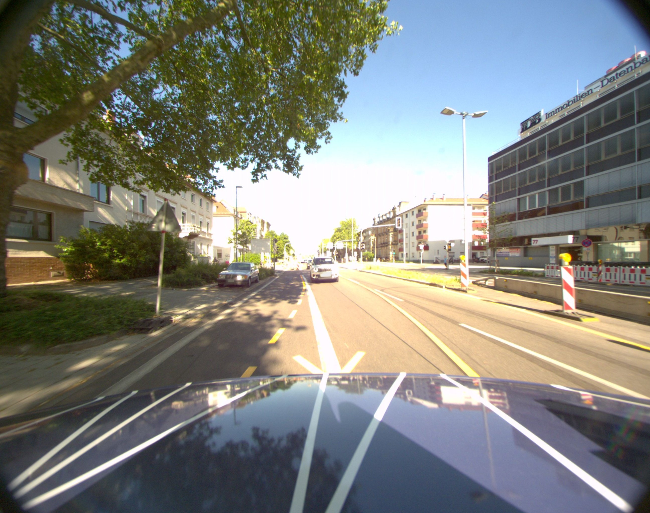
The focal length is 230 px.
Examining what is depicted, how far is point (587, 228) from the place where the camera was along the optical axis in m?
23.2

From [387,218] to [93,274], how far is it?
76.7m

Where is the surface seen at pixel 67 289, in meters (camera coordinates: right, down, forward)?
(-12.53, 1.48, 11.07)

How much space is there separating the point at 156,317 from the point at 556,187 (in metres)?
37.8

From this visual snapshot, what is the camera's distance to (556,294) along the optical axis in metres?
6.89

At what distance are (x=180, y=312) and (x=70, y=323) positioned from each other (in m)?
3.09

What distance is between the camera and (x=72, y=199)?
1384 centimetres

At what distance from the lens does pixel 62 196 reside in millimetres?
13269

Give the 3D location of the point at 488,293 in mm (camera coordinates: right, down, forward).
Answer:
(6755, 1450, 9494)

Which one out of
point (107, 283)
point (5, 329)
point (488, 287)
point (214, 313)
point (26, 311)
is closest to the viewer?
point (5, 329)

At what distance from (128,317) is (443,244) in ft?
196

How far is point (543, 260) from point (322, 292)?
31.7 metres

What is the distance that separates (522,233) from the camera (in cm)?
2993

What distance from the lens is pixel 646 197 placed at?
1928 cm

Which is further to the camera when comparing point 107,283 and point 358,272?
point 358,272

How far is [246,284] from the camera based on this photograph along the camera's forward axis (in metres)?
12.6

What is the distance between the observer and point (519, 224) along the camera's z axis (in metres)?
30.2

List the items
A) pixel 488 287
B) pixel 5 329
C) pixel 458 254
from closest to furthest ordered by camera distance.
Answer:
pixel 5 329 → pixel 488 287 → pixel 458 254

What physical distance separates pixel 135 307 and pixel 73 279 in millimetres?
11950

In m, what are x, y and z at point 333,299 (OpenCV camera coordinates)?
(0.29, 1.65, 9.23)

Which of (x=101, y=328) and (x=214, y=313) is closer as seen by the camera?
(x=101, y=328)

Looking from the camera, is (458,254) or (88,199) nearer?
(88,199)

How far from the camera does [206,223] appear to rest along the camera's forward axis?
36.1 meters
